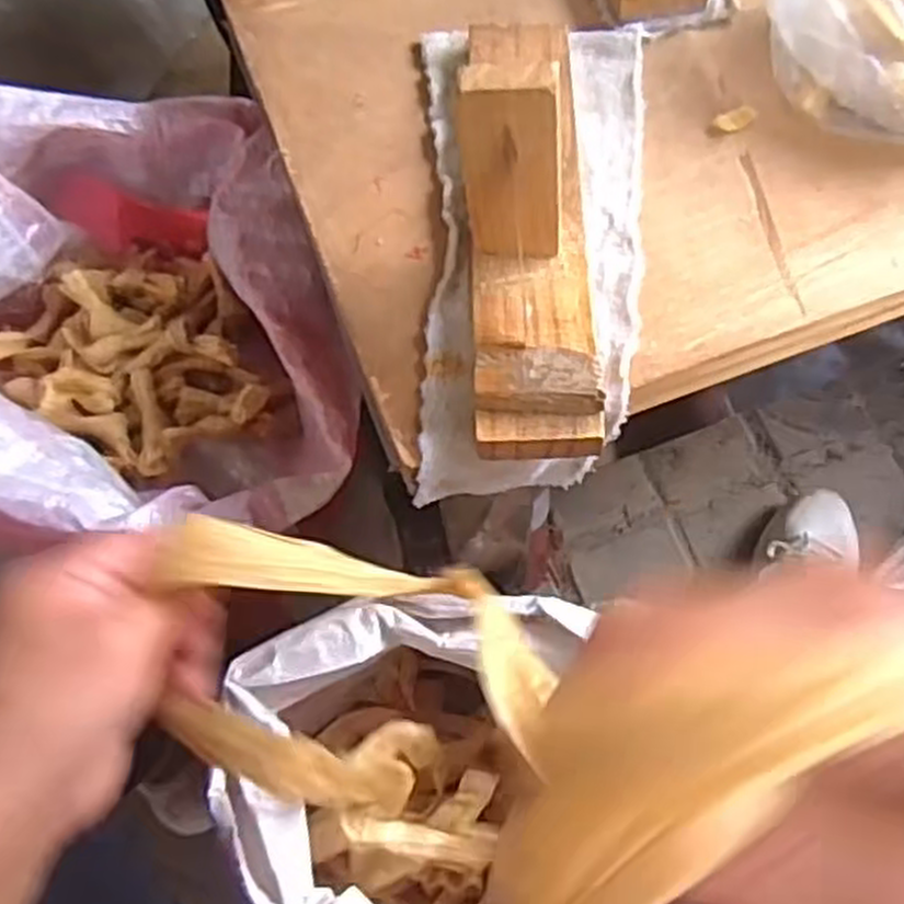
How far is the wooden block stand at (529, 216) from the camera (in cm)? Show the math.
Endpoints: (515, 25), (543, 459)
Real size ≈ 20.8 cm
Size in the image = √((543 − 515)² + (459 − 25)²) = 435 px
Focal length ≈ 880 px
Distance from the camera = focal length × real size ÷ size in the image = 880 × 20.8 ÷ 435 = 42.1 cm
